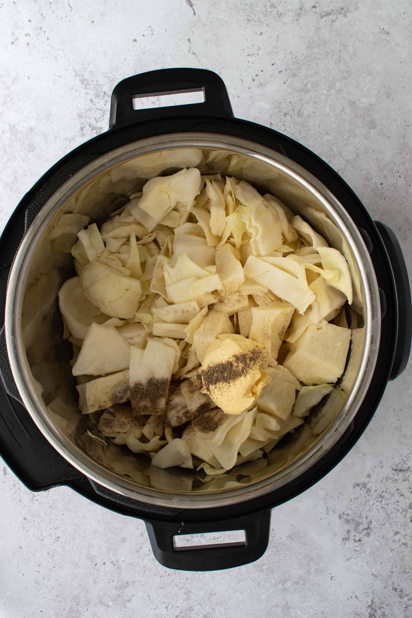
**How far back from the lens is the pat of butter?**
Roughly 14.9in.

**If I drew a straight line from the inner pot rim located at (73, 448) to the pat of butter located at (234, 373), how long would it be?**
About 4.5in.

**the depth at the inner pot rim?**
It's roughly 13.9in from the lens.

**Give me the range from the camera to the spot at pixel (97, 355).**
It's 15.8in away.

**Compute the depth of the spot at pixel (212, 374) in camera coordinates.**
Estimated at 15.1in.

